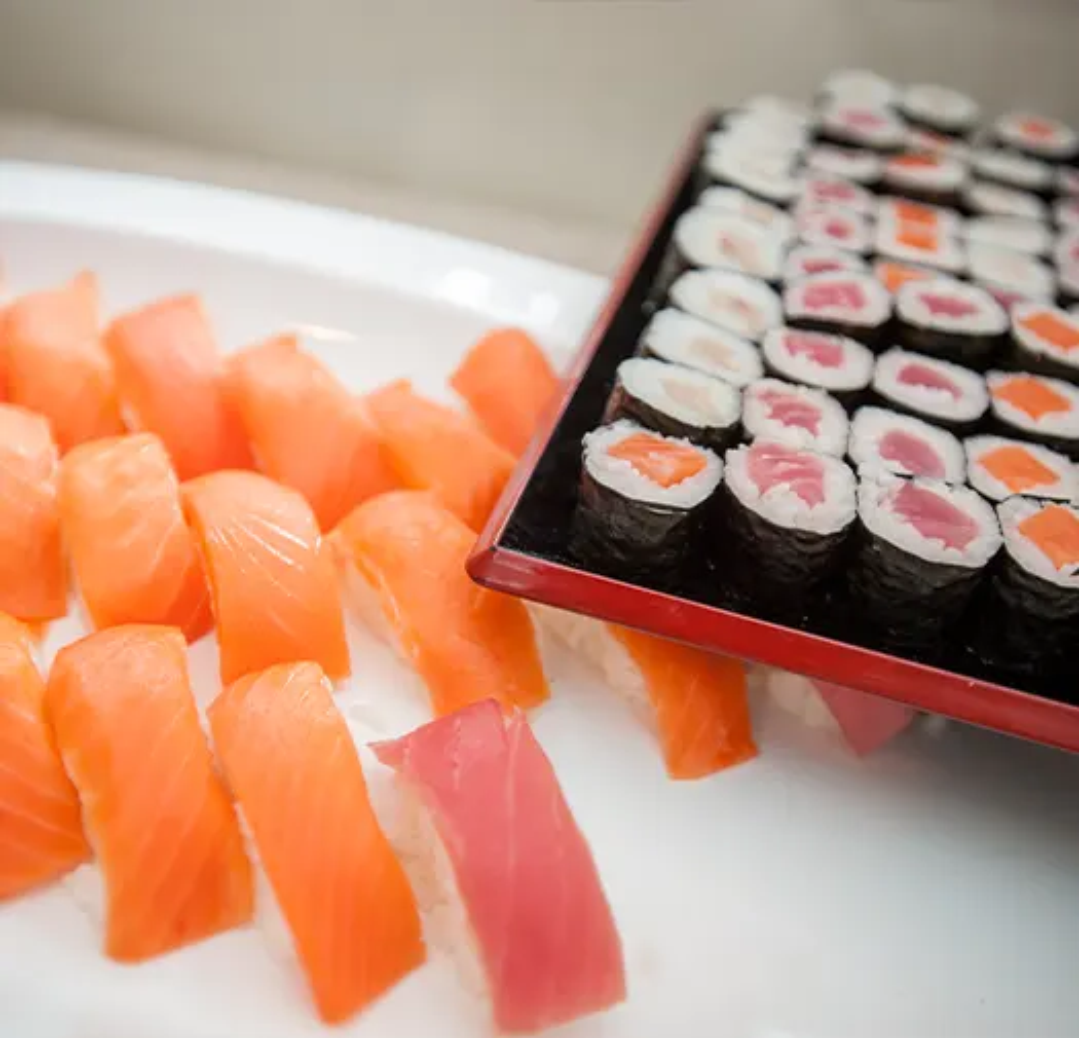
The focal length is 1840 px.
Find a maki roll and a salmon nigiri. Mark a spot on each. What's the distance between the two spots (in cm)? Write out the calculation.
Maki roll: at (917, 560), depth ~ 35.0 cm
Salmon nigiri: at (317, 833), depth ~ 31.2 cm
Gap across the image ~ 11.8 cm
Depth gap = 35.0 - 31.2 = 3.8 cm
Distance = sqrt(gap across the image**2 + depth gap**2) = sqrt(11.8**2 + 3.8**2) = 12.4 cm
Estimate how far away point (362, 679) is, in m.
0.359
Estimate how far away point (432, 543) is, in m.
0.363
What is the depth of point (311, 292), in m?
0.449
